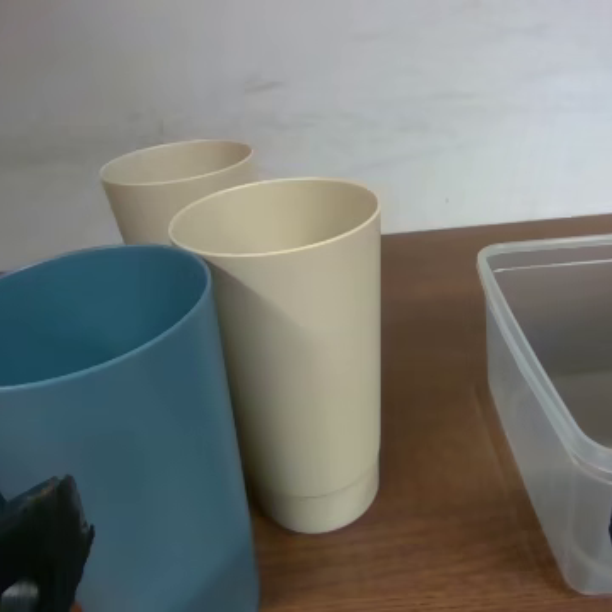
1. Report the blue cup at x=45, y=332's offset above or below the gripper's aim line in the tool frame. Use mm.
down 31
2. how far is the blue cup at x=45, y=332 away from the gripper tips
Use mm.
171
